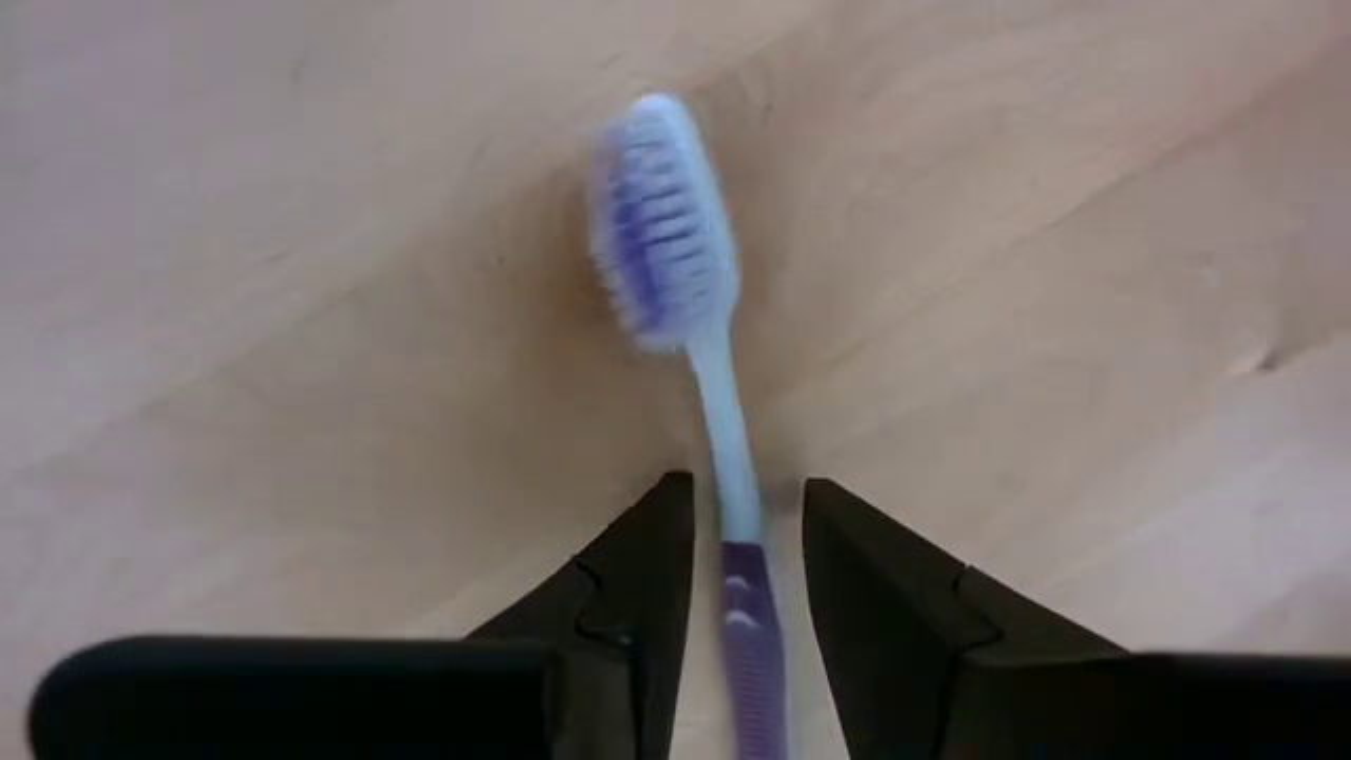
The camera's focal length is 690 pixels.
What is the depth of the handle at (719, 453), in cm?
10.5
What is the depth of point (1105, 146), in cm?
10.0
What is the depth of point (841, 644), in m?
0.085
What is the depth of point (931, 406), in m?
0.105
